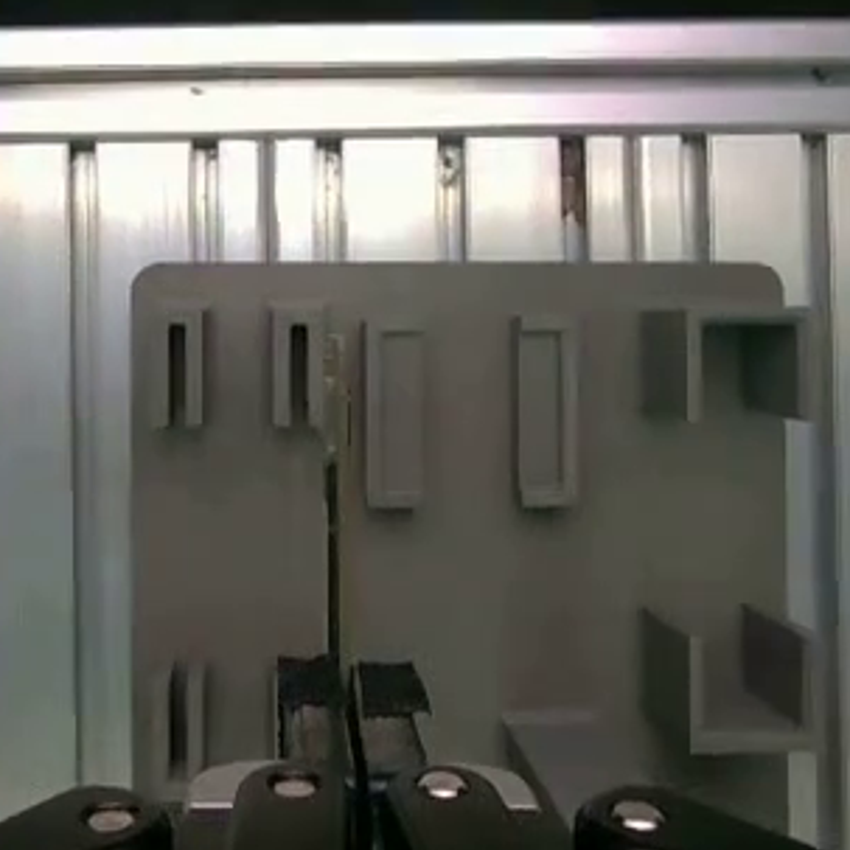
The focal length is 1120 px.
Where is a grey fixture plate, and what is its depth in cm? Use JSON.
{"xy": [562, 492], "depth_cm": 33.9}
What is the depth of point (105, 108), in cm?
36.1
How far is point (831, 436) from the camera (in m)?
0.361
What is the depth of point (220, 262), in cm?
36.1
